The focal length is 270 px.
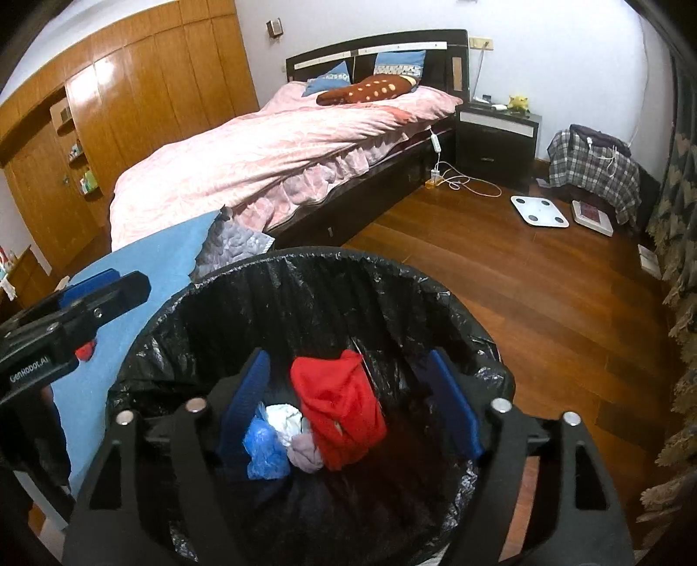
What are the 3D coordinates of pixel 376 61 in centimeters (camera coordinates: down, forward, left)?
(-168.6, 147.6, -19.9)

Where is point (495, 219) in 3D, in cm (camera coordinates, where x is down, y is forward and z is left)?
(-32.4, 113.4, -71.2)

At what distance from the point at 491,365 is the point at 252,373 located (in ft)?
0.513

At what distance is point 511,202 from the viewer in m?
1.216

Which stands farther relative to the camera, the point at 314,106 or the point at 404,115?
the point at 314,106

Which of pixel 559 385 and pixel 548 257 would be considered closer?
pixel 559 385

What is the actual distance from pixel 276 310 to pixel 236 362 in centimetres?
8.7

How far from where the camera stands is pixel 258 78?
8.152 ft

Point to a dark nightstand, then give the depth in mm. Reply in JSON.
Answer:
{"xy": [497, 139], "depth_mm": 1175}

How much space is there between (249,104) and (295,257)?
3637 millimetres

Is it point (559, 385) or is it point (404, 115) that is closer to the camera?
point (559, 385)

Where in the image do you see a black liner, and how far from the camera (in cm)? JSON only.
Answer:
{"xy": [349, 257], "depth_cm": 29.1}

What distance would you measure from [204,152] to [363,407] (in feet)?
3.752

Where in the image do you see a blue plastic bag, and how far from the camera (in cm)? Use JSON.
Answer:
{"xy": [264, 449], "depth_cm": 25.9}

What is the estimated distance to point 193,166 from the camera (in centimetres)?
71.9

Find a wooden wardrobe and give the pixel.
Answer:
(131, 100)

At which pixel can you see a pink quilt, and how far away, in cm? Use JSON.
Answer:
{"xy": [270, 144], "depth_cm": 78.6}

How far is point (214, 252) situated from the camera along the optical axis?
0.443 m

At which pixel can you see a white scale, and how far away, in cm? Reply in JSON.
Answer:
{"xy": [539, 211], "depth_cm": 111.3}

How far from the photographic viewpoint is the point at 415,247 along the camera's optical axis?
42.05 inches

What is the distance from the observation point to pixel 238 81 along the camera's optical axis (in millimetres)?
2451

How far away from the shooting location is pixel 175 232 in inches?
17.51

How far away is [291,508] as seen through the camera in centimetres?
21.4
